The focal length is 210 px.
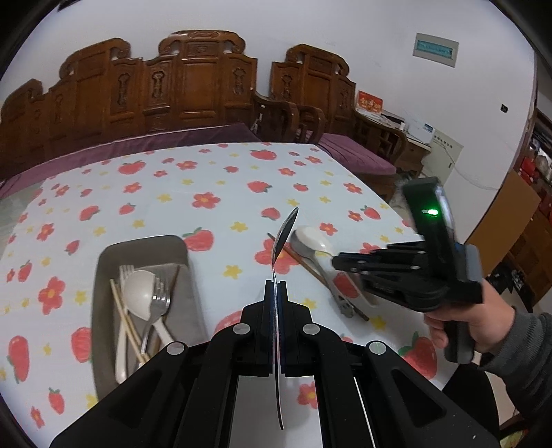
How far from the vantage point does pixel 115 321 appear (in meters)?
0.189

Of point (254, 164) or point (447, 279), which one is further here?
point (254, 164)

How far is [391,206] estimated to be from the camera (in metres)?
1.576

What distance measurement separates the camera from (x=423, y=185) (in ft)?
0.418

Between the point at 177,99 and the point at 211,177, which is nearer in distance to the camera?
the point at 211,177

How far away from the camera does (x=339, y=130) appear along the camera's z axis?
1422mm

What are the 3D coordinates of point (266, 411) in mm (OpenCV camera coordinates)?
(-9, 182, 160)

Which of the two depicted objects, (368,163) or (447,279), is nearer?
(447,279)

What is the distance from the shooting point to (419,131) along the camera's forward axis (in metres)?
1.337

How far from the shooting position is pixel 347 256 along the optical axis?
0.251 metres

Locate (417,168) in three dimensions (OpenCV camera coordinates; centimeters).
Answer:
(119.7, -56.0, 143.3)

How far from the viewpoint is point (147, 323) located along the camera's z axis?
7.91 inches

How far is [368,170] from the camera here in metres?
1.009

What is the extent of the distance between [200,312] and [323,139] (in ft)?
4.018

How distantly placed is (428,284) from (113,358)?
12.55 inches

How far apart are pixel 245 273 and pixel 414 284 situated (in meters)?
0.213

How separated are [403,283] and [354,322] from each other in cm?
13.2

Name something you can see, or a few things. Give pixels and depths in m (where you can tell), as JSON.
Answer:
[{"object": "metal spoon", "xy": [285, 227]}, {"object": "grey tray", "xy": [145, 241], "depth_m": 0.231}, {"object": "brown chopstick", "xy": [305, 265], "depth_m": 0.314}]
